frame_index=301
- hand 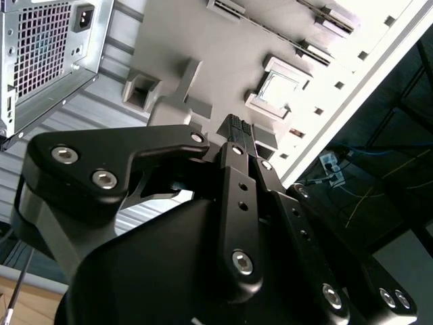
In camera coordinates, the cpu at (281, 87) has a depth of 31.6 centimeters.
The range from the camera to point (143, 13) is 29.4 centimeters.
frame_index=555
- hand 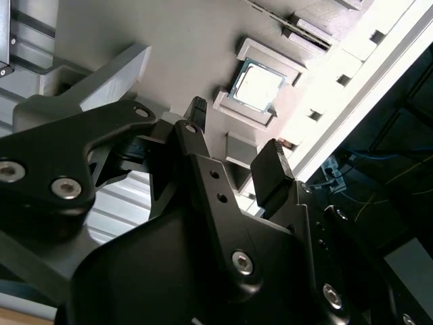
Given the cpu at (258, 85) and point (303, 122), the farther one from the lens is point (303, 122).
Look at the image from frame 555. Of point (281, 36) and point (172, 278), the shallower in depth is point (172, 278).
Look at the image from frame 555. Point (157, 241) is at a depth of 7.0 centimeters.
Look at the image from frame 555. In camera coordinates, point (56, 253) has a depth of 6.2 centimeters.
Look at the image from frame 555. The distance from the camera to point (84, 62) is 23.4 centimeters.
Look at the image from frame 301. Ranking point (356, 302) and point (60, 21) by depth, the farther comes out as point (60, 21).
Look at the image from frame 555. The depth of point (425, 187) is 132.6 centimeters.
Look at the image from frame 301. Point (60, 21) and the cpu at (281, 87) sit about 23.1 centimeters from each other.
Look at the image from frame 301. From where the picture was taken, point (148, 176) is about 10.6 centimeters away.
